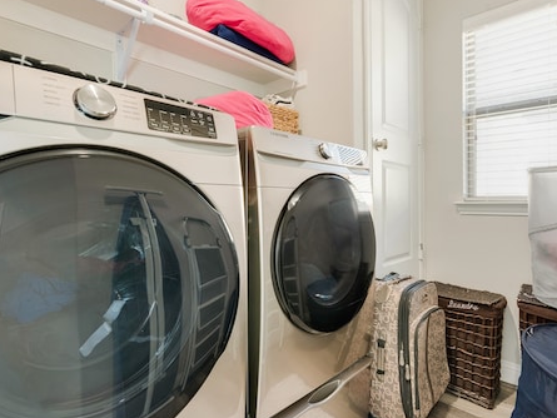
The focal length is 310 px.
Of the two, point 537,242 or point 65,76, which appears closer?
point 65,76

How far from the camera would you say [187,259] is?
25.8 inches

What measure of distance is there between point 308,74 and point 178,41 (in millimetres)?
645

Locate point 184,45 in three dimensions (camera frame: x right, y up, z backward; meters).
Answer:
(-0.39, 0.70, -1.35)

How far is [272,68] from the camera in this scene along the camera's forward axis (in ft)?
4.97

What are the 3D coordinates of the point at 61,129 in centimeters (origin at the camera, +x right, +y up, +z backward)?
(-35, 13, -54)

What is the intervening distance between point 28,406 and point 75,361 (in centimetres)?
7

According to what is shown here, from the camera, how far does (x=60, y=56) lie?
117cm

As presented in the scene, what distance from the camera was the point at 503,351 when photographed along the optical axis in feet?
5.25

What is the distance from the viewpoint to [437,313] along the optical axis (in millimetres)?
1351

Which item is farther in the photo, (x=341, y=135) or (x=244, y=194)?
(x=341, y=135)

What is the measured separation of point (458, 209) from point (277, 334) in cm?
149

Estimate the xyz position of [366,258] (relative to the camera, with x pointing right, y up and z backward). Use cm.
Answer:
(32, -18, -109)

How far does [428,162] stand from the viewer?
6.23ft

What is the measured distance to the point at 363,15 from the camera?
4.72 ft

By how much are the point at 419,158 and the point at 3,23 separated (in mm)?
1991

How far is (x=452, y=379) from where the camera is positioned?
4.86ft

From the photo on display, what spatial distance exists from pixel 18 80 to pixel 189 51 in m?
1.02

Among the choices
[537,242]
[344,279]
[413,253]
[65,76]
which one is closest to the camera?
[65,76]

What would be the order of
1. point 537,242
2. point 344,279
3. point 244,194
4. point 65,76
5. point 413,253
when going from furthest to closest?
point 413,253, point 537,242, point 344,279, point 244,194, point 65,76

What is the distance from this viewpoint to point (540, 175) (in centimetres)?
120

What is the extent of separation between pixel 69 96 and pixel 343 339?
0.99 meters

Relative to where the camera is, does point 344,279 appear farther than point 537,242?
No
